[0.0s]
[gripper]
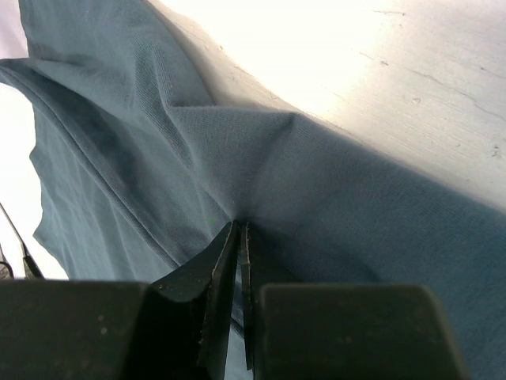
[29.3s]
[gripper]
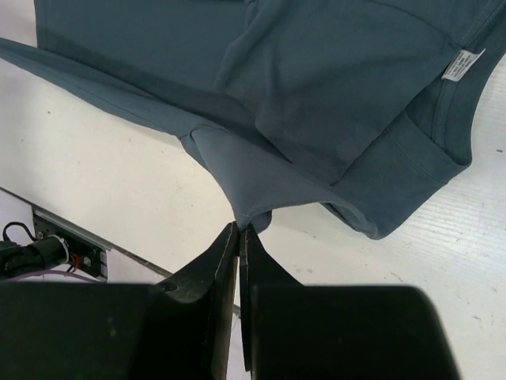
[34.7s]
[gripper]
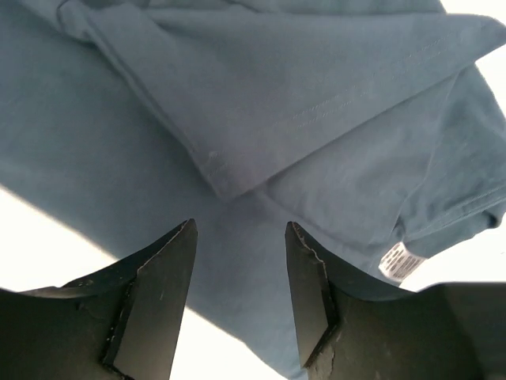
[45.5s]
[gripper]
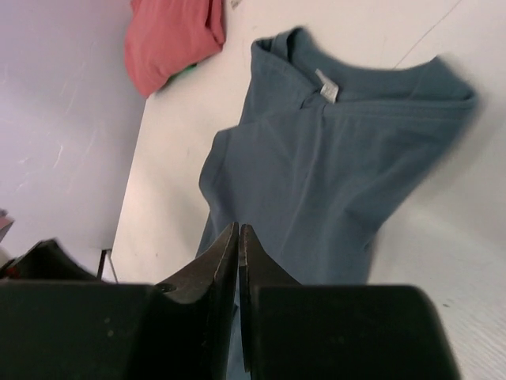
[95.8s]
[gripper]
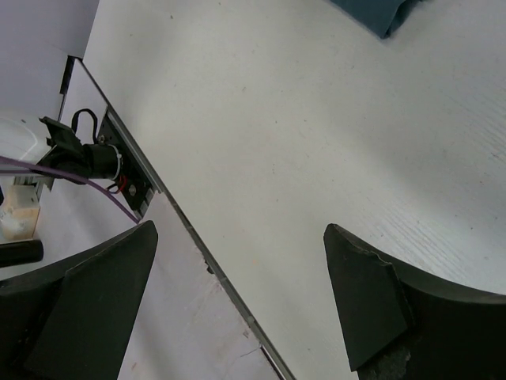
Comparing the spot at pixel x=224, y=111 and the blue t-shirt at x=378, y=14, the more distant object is the spot at pixel x=224, y=111.
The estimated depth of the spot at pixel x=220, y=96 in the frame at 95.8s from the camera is 41.1cm.
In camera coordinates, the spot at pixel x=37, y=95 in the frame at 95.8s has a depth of 71.5cm.
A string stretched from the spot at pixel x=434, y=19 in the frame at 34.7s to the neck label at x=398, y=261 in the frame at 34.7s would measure 15.0cm.
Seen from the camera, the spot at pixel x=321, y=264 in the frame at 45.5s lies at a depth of 26.7cm.
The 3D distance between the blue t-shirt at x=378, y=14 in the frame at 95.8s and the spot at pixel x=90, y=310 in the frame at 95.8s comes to 30.5cm.
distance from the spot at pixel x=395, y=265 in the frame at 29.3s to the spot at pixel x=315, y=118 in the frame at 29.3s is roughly 18.7cm
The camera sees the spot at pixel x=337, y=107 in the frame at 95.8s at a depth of 30.6cm.
